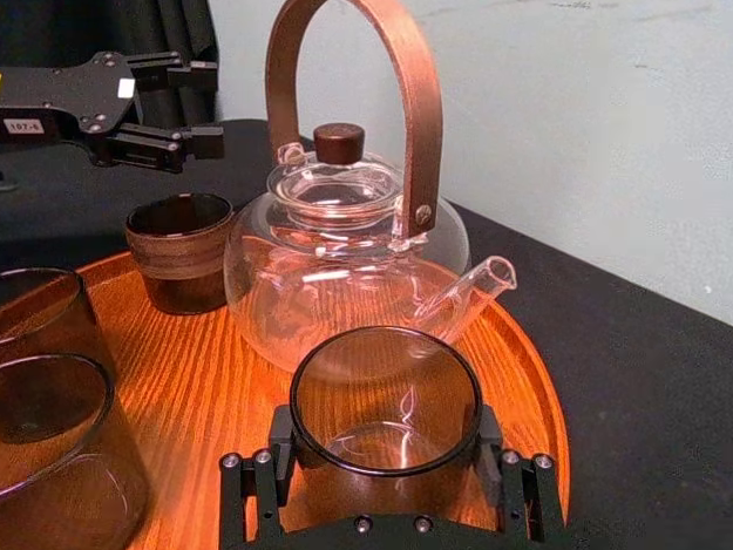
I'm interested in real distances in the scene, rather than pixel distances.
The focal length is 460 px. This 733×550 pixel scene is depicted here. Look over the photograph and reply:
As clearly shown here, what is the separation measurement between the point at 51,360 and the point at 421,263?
163mm

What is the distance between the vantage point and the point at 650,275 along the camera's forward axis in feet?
1.099

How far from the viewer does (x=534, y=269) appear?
35.8 centimetres

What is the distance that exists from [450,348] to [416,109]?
9.6 cm

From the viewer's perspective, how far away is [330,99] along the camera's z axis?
2.006 ft

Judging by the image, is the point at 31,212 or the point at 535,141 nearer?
the point at 535,141

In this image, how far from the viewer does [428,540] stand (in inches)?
4.63

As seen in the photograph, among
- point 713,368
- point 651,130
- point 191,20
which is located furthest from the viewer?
point 191,20

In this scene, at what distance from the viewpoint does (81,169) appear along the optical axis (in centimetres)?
57.7

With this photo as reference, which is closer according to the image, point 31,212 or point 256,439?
point 256,439

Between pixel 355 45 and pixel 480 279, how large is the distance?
436 millimetres

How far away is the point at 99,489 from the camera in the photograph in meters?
0.154

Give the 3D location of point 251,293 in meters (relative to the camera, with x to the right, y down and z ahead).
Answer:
(-0.059, 0.010, 0.238)

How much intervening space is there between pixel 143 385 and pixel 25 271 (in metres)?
0.084

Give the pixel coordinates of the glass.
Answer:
(387, 405)

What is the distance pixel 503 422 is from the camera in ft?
0.734

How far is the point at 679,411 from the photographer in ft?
0.765

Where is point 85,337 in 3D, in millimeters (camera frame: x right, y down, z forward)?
(-135, 30, 220)
